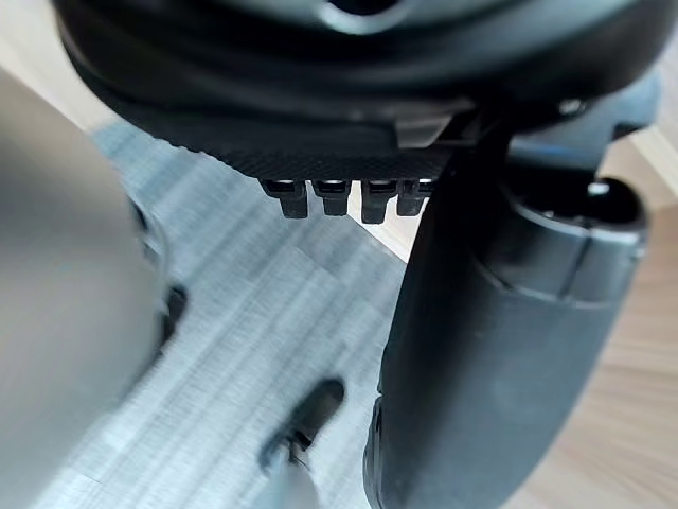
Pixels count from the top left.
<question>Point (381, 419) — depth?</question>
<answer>2.9 inches</answer>
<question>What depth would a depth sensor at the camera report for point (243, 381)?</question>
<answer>22.4 inches</answer>
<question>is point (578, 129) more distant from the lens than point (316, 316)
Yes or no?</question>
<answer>no</answer>
